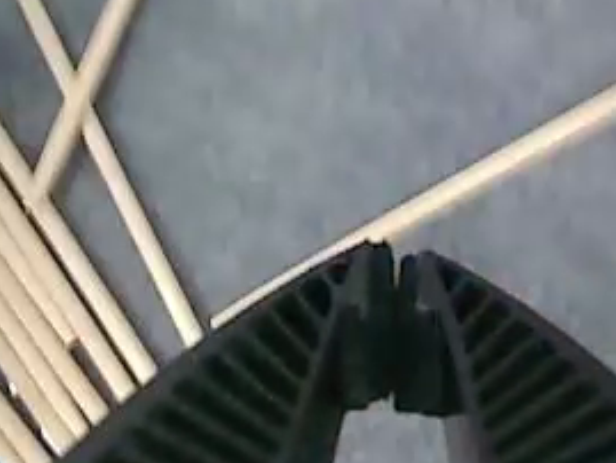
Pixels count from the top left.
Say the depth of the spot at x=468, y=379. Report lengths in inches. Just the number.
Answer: 4.2
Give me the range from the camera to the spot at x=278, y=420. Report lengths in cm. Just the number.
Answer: 10.5
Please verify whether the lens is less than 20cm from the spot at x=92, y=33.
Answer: Nope.
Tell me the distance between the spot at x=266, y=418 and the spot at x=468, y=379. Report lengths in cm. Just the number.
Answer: 2.0
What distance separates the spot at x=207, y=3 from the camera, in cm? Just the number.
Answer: 30.5
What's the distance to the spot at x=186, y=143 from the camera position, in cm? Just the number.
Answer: 30.6
